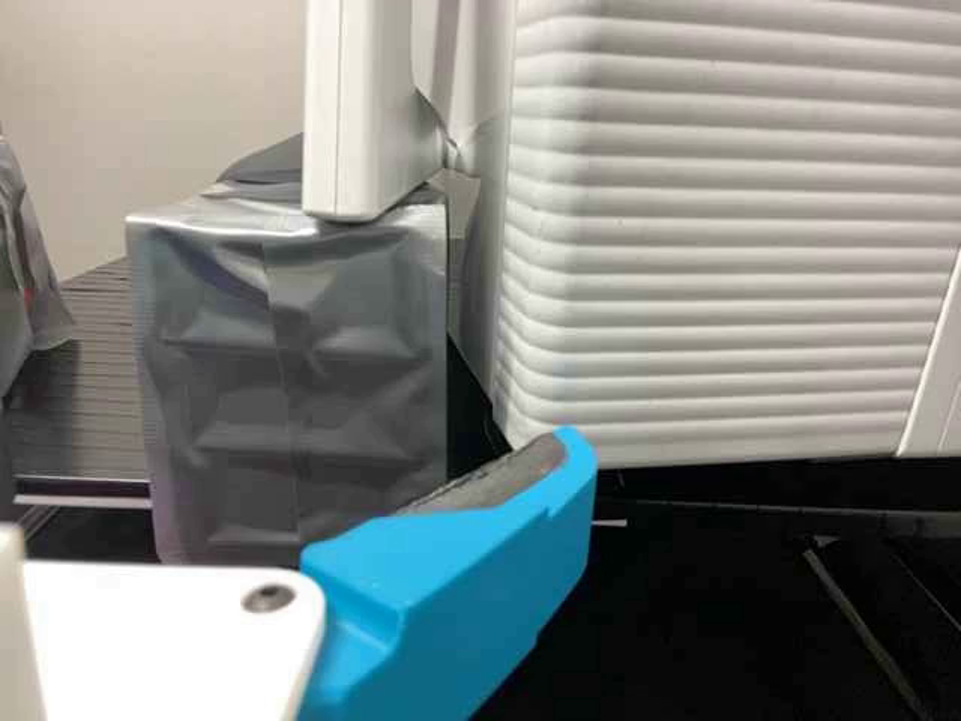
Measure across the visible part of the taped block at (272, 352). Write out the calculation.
Physical size ≈ 9.8 cm
Edge pixels: (138, 352), (446, 352)
Size in pixels = 446 - 138 = 308 px
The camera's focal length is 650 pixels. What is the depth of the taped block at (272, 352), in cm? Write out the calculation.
Distance from the camera = focal length * physical size / size in pixels = 650 * 9.8 / 308 = 20.7 cm
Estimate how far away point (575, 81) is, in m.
0.159
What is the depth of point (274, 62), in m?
0.820
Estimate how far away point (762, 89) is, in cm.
16.5
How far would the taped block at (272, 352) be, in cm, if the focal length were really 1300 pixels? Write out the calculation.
Distance from the camera = focal length * physical size / size in pixels = 1300 * 9.8 / 308 = 41.4 cm
